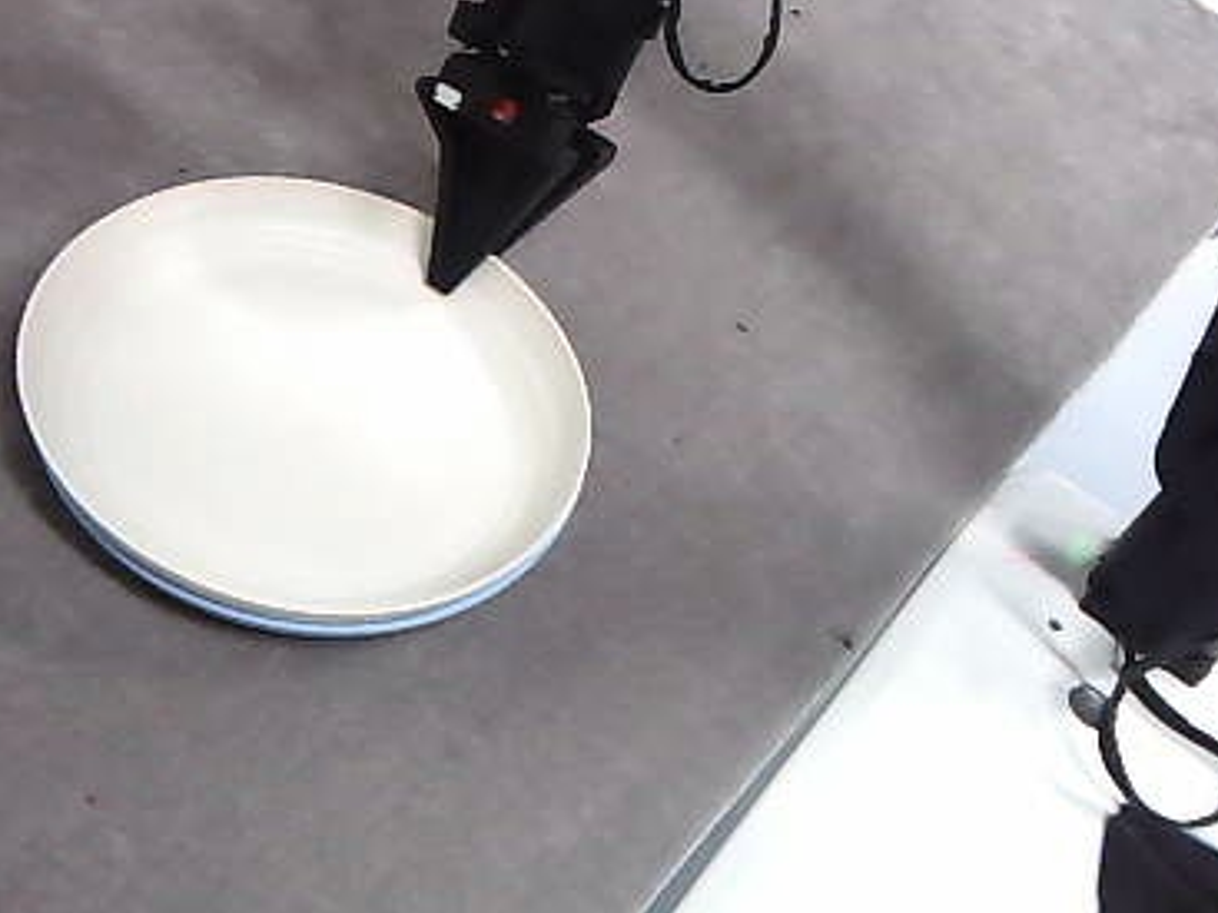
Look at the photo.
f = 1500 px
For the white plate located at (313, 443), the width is 20.1 cm.
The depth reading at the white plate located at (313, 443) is 55.1 cm.
